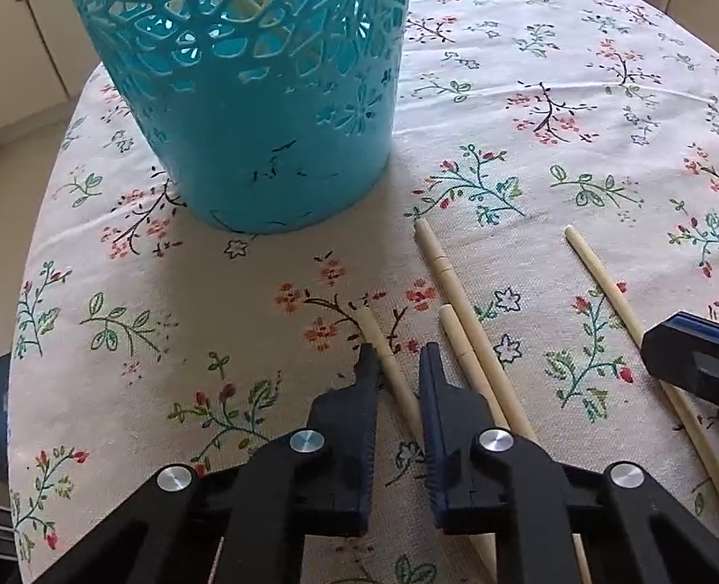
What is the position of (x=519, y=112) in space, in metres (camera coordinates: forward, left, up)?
(0.194, -0.081, 0.090)

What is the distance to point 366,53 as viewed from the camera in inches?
4.47

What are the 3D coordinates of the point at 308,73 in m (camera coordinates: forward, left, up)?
(0.106, 0.015, 0.059)

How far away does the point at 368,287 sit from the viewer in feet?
0.49

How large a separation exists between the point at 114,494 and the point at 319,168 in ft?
0.43

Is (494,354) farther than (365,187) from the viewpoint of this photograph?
No

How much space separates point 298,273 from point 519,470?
105 millimetres

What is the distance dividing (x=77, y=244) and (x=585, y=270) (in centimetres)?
21.5

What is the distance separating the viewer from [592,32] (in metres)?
0.24

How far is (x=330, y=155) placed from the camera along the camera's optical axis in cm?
13.9

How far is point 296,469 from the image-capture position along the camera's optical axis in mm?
76

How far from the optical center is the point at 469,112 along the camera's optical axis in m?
0.20

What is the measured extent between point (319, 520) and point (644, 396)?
0.11m

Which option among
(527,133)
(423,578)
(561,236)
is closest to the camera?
(423,578)

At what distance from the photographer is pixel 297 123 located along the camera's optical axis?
0.12 metres

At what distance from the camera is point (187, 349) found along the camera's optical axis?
0.459ft

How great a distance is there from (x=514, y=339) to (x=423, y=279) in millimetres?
38

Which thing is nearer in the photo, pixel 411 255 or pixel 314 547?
pixel 314 547

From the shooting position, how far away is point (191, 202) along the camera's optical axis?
0.16 meters

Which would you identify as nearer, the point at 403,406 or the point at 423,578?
the point at 423,578

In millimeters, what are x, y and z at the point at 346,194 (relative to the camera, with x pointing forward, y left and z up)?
(161, 5, 37)

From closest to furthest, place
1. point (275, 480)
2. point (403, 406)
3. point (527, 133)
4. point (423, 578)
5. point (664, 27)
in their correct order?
point (275, 480) → point (423, 578) → point (403, 406) → point (527, 133) → point (664, 27)
